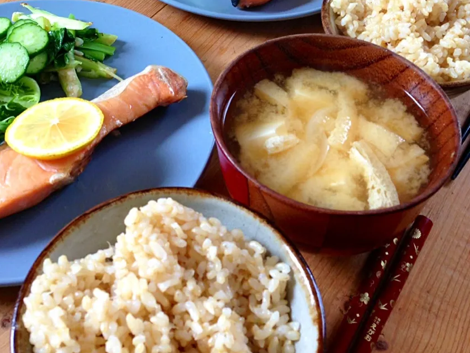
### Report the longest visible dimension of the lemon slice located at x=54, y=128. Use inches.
I'd put the lemon slice located at x=54, y=128 at 2.4 in.

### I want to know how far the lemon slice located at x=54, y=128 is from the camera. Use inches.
Around 19.6 in.

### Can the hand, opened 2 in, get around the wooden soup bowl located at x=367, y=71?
No

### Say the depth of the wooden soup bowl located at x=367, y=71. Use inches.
Roughly 18.6 in from the viewpoint.

